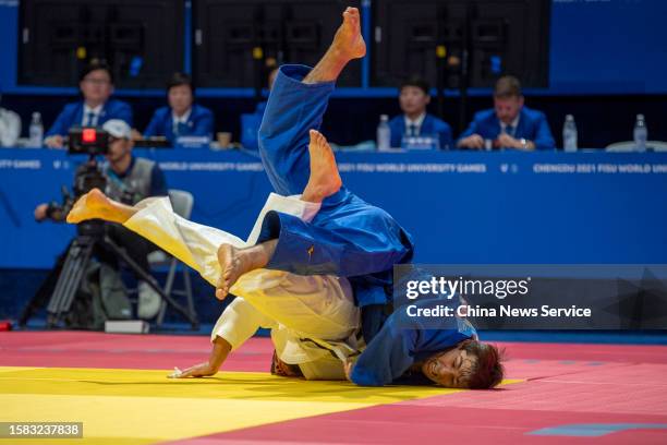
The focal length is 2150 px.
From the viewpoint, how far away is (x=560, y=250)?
14992 mm

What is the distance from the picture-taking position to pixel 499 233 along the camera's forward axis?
15.1 metres

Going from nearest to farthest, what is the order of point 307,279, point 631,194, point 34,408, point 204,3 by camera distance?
point 34,408, point 307,279, point 631,194, point 204,3

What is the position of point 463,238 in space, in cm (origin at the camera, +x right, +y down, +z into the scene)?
(92, 11, 1524)

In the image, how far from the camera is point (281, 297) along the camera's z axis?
8.24 meters

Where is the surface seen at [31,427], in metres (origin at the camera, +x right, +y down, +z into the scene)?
(-0.86, 0.58, 6.08)

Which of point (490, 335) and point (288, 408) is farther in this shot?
point (490, 335)

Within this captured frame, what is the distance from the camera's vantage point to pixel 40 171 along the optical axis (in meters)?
16.1

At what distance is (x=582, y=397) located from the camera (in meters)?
8.04

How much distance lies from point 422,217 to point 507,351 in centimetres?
263

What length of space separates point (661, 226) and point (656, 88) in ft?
14.7

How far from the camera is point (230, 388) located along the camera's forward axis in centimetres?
822

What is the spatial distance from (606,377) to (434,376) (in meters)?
1.51

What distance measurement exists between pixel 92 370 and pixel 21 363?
2.36 feet

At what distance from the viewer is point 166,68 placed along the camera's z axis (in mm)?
17842

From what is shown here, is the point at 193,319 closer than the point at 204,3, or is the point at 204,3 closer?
the point at 193,319

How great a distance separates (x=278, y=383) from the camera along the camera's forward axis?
8719 mm

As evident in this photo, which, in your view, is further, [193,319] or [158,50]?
[158,50]

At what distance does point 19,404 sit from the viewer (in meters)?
7.09

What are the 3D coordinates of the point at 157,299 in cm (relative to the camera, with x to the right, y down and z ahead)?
(-129, 57, 1579)

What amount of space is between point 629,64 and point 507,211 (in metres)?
4.40

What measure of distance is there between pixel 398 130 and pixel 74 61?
2.91 meters

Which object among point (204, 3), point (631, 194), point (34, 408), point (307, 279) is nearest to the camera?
point (34, 408)
